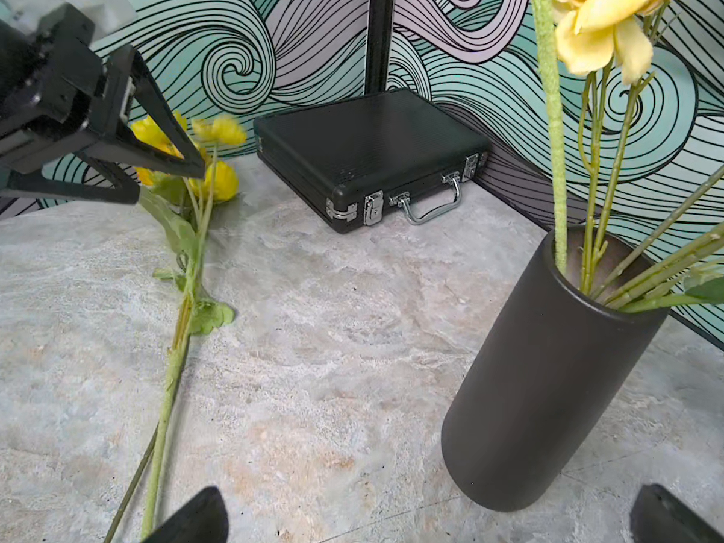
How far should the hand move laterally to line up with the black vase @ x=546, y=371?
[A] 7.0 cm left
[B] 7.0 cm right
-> [B] 7.0 cm right
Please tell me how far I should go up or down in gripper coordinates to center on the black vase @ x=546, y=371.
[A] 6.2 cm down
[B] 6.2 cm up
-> [A] 6.2 cm down
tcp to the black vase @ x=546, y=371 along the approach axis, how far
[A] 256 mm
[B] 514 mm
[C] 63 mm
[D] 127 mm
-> [D] 127 mm
